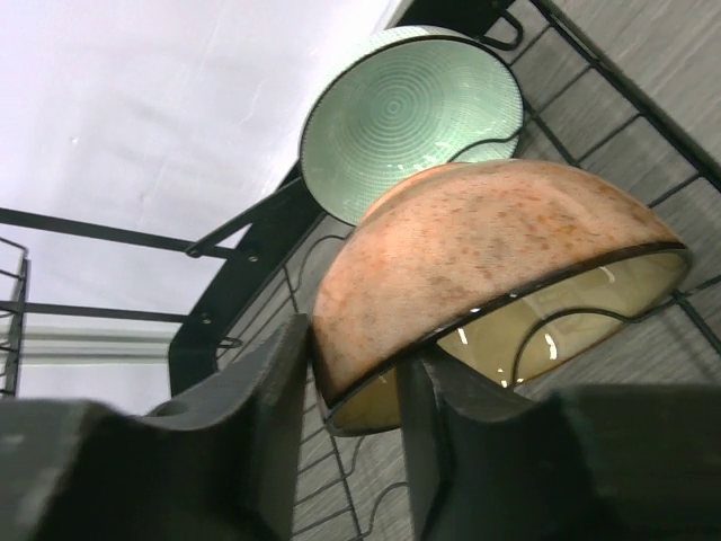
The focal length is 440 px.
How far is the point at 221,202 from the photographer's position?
451 mm

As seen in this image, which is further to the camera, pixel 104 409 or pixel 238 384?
pixel 238 384

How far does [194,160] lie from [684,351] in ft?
1.28

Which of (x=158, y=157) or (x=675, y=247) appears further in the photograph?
(x=158, y=157)

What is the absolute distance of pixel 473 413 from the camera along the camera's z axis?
70 millimetres

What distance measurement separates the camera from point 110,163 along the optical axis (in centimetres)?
38.0

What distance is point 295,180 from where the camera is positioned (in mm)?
290

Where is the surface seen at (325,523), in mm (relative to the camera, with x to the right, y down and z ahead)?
(-27, 184, 322)

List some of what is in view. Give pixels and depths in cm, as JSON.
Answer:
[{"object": "speckled bowl", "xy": [484, 248], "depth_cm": 10.5}, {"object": "mint-green bowl", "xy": [406, 118], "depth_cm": 22.7}, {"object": "dish rack", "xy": [241, 224], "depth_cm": 30.7}]

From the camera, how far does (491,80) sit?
20.0cm

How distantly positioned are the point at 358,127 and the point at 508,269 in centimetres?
14.4

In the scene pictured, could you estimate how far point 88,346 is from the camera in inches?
19.66

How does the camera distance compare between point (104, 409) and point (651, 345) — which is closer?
point (104, 409)

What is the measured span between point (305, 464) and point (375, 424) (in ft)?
0.64

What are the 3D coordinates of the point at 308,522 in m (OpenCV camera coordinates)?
(-0.041, 0.191, 0.337)

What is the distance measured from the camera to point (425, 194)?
0.13 metres

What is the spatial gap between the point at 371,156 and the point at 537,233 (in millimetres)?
150

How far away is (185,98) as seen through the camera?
0.36 meters
